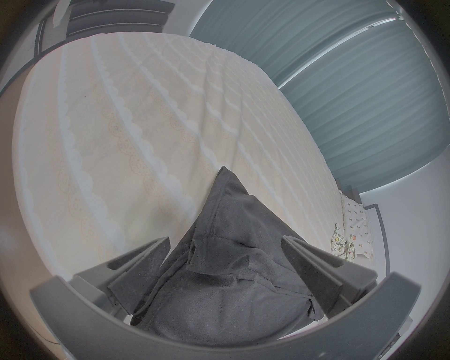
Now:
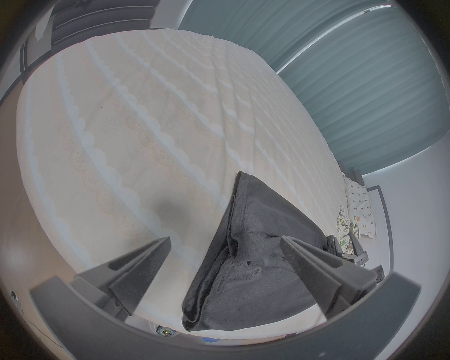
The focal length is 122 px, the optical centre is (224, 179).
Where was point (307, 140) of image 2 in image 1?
[303, 153]
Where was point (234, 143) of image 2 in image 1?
[211, 142]
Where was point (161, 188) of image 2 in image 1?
[115, 176]
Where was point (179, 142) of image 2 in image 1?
[147, 133]
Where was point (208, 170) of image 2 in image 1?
[173, 165]
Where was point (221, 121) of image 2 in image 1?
[200, 119]
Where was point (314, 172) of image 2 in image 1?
[307, 185]
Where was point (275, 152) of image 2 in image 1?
[262, 158]
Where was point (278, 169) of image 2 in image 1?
[264, 176]
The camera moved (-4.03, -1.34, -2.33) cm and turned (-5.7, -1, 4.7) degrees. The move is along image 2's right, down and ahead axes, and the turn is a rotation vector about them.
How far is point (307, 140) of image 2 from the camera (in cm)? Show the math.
Match in image 1: (303, 153)
Lens distortion: too large to triangulate
Depth ≈ 51.2 cm
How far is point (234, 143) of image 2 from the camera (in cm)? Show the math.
Match in image 1: (211, 142)
Lens distortion: small
Corrected for the turn = (211, 142) rotated by (5.7, 1, -4.7) degrees = (209, 130)
Shift in x = 209 − 234 = -25 px
Pixels from centre = 209 − 224 = -15 px
Depth = (focal length × move right − pixels from centre × move ahead) ÷ shift = (122 × (-4.03) − (-15) × (-2.33)) ÷ (-25) = (-491.66 − 34.95) ÷ (-25) = -526.61 ÷ (-25) = 21.1 cm
